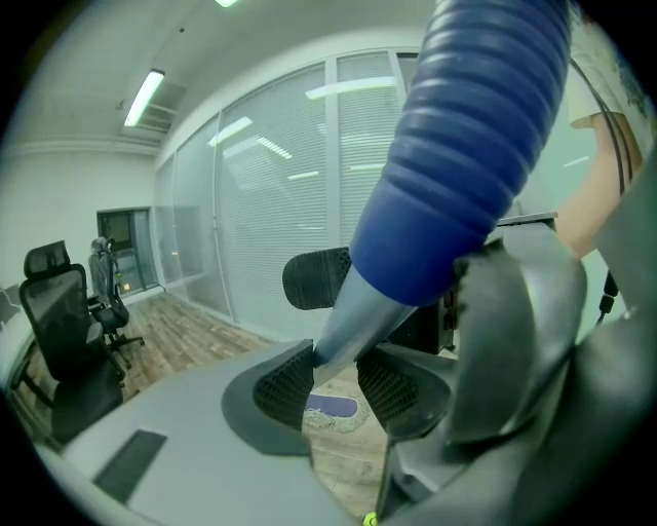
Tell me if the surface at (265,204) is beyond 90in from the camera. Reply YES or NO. NO
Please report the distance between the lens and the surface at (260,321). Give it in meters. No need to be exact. about 1.45m
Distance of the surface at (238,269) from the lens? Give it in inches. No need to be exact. about 54in
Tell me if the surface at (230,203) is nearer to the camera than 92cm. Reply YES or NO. NO
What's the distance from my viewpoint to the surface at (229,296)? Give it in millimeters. about 1544mm
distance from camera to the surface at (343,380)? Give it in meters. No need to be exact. about 1.01m
